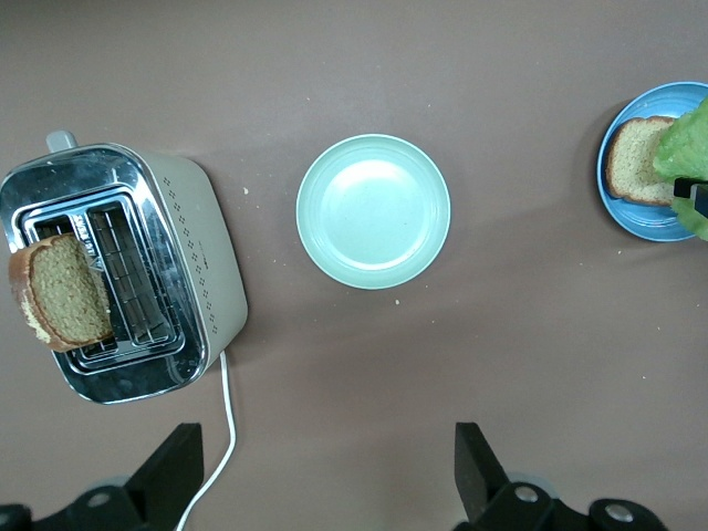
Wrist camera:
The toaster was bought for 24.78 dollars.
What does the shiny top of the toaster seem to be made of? It seems to be made of polished, chrome-like metal.
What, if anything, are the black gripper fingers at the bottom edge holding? Nothing
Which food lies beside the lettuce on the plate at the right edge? A slice of bread
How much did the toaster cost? The toaster cost 24.78 dollars.
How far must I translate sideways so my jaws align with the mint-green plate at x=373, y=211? 3.0 centimeters to the right
